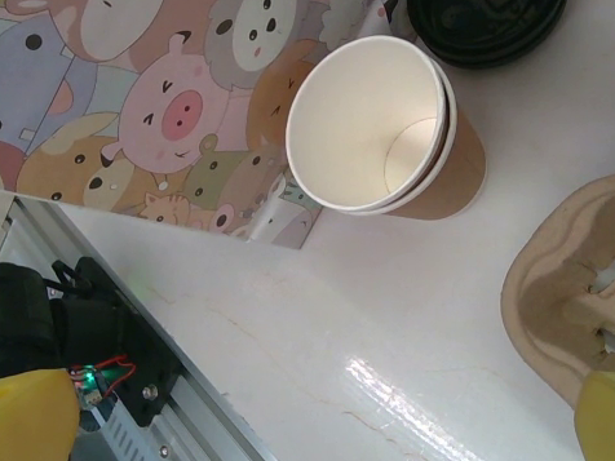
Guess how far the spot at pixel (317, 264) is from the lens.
about 37.3 cm

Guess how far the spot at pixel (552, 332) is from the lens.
about 23.9 cm

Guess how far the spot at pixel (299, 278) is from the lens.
about 38.1 cm

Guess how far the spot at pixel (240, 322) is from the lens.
about 41.0 cm

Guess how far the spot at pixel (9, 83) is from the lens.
about 18.6 cm

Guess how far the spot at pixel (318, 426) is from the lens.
about 35.1 cm

